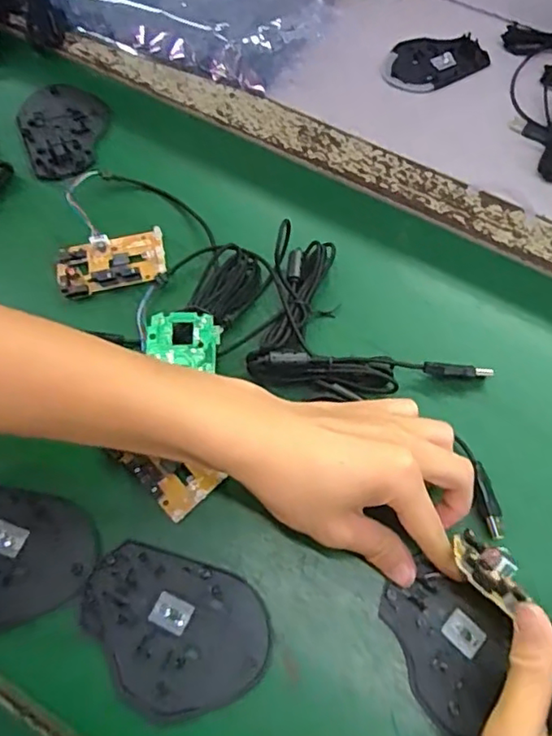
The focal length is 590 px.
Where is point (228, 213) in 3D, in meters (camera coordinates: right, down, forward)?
(-0.037, -0.131, 0.481)

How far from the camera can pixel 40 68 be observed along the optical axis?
1.906ft

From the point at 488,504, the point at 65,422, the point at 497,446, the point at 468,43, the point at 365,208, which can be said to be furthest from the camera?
the point at 468,43

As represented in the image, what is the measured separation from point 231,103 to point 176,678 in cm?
45.3

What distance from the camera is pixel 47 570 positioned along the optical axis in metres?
0.38

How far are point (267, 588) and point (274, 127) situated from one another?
0.38m

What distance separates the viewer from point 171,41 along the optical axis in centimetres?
56.1

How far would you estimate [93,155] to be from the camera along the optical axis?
0.52 metres

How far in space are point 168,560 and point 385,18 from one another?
0.56 m

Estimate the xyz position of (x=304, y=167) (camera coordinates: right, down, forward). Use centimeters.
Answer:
(2.6, -17.8, 49.5)

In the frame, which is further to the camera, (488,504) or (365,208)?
(365,208)

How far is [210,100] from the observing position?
536mm

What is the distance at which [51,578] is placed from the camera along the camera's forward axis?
382 mm

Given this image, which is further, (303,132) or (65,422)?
(303,132)

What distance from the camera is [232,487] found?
0.39 m

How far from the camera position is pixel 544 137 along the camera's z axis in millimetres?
487

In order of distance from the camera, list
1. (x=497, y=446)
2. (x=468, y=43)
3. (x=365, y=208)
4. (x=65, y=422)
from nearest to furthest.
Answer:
(x=65, y=422)
(x=497, y=446)
(x=365, y=208)
(x=468, y=43)

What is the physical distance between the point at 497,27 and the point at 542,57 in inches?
2.37

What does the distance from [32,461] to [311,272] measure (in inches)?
8.91

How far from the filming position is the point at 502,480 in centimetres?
39.2

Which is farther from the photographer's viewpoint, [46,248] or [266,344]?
[46,248]

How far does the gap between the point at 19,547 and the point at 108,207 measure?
0.26 meters

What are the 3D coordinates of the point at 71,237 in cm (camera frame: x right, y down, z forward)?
(-16.4, -11.2, 49.9)
